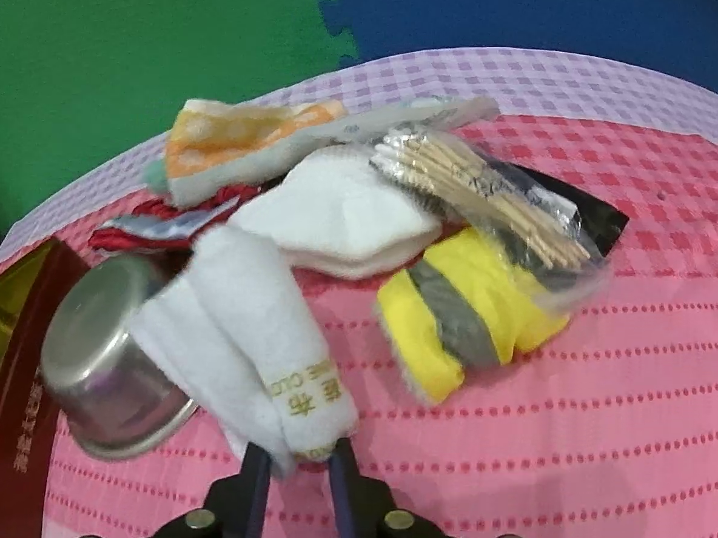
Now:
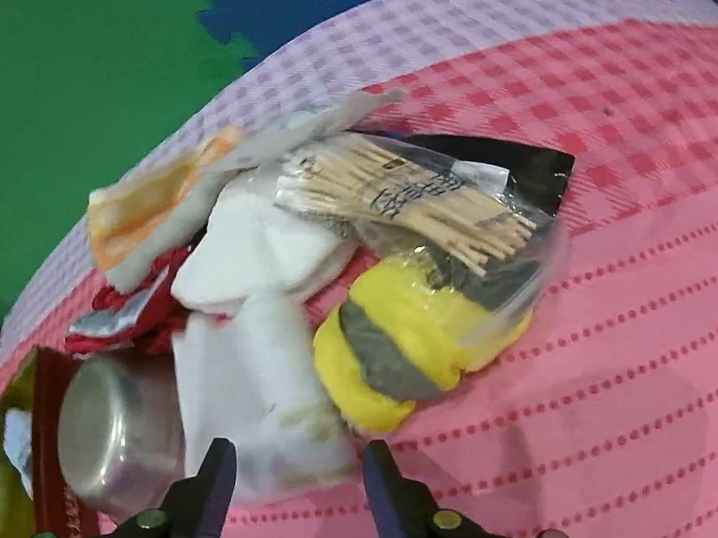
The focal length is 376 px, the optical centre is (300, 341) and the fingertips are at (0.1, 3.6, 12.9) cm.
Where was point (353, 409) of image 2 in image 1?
[420, 366]
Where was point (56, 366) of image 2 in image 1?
[68, 264]
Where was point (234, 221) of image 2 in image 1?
[316, 179]
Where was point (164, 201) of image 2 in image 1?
[243, 141]
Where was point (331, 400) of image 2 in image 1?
[395, 355]
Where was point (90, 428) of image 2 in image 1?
[91, 325]
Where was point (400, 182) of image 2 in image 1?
[494, 177]
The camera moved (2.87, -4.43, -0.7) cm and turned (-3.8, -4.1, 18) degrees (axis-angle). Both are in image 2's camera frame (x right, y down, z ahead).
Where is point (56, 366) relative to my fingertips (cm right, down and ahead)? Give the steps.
In image 1: (68, 264)
Lens distortion: too large to triangulate
Depth by eye ≈ 27.5 cm
Right of the camera ≈ -21.1 cm
Down from the camera ≈ 2.2 cm
From the fingertips = (right, down, depth) - fingertips = (-21.1, 2.2, 27.5) - (0.1, 3.6, 12.9) = (-21.2, -1.4, 14.6) cm
Would closing now pinch that exact spot? no
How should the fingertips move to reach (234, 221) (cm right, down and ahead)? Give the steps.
In image 1: (316, 179)
Lens distortion: too large to triangulate
Depth by eye ≈ 20.0 cm
Right of the camera ≈ -3.7 cm
Down from the camera ≈ -6.7 cm
From the fingertips = (right, down, depth) - fingertips = (-3.7, -6.7, 20.0) - (0.1, 3.6, 12.9) = (-3.8, -10.3, 7.1) cm
Would closing now pinch that exact spot? no
